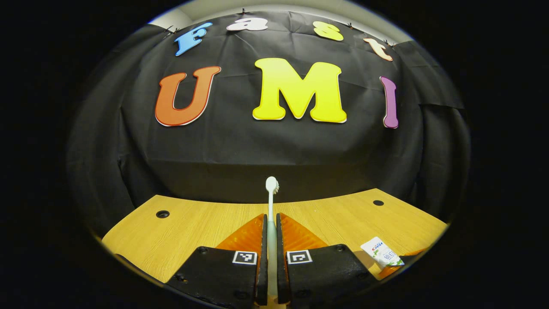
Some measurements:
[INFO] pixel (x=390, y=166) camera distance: 48 cm.
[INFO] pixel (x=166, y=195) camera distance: 42 cm.
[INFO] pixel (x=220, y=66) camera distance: 40 cm.
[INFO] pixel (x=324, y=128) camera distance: 45 cm.
